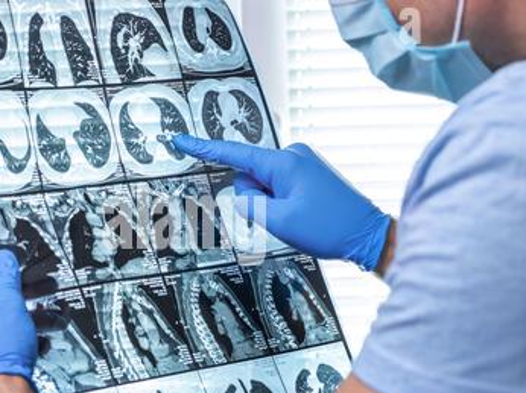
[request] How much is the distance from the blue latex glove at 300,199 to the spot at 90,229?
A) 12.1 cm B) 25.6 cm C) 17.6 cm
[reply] C) 17.6 cm
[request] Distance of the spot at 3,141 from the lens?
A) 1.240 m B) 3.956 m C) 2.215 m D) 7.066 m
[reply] A) 1.240 m
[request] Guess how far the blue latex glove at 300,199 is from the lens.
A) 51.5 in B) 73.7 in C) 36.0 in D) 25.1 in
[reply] A) 51.5 in
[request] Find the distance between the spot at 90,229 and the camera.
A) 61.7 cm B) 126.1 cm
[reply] B) 126.1 cm
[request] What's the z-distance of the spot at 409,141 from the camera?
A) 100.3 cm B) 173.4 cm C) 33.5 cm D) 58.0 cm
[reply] B) 173.4 cm
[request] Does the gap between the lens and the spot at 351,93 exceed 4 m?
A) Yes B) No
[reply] B) No
